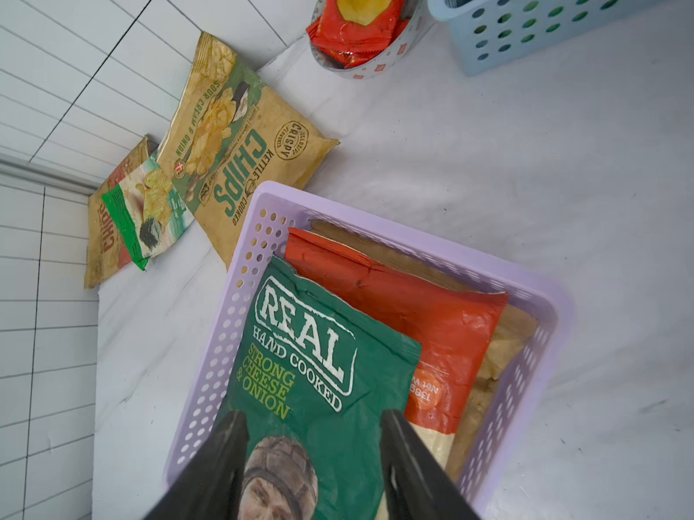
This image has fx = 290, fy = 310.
Determine whether the spot at (283, 247) is located at a distance greater than 55 cm from the camera. Answer yes or no.
no
Does the spot at (95, 167) lie farther from the camera than the orange bag seen at (403, 307)? Answer yes or no. Answer 'N/A' if you can't see it.
yes
